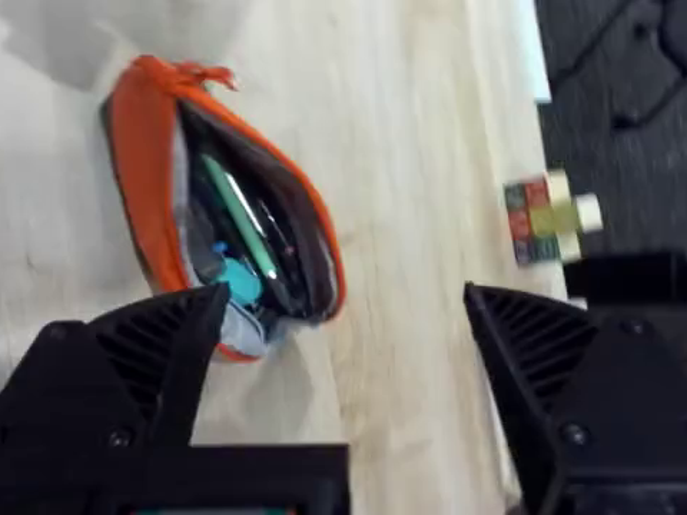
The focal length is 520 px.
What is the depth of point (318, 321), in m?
0.397
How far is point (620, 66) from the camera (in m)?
2.290
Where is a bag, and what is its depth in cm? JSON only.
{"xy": [226, 209], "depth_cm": 38.2}
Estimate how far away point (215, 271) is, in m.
0.383
